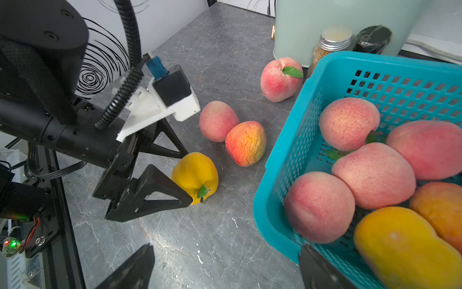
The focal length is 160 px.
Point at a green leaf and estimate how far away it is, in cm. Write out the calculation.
Pixel: (289, 70)
Edges: (282, 69), (303, 74)
Span in the image = sqrt((303 - 282)**2 + (74 - 69)**2) = 22 px
Physical span ~ 3.9 cm
Distance from the camera = focal length * physical span / span in the image = 160 * 3.9 / 22 = 28.4 cm
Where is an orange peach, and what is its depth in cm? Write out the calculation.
Pixel: (246, 139)
Edges: (236, 125), (259, 159)
Span in the image = sqrt((259 - 236)**2 + (159 - 125)**2) = 41 px
Physical span ~ 6.5 cm
Distance from the camera = focal length * physical span / span in the image = 160 * 6.5 / 41 = 25.4 cm
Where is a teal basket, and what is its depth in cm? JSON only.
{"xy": [413, 89], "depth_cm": 21.0}
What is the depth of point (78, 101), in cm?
16.5
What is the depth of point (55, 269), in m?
0.29
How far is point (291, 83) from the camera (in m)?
0.29
